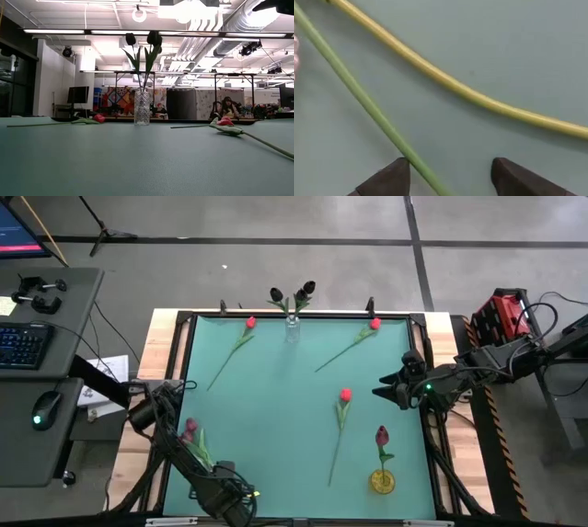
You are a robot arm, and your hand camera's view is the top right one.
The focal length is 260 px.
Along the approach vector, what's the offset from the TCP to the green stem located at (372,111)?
0.6 cm.
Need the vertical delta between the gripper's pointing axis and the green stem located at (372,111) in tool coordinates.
Up: 2.4 cm.
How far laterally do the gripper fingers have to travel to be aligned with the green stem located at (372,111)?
Left: 3.5 cm.
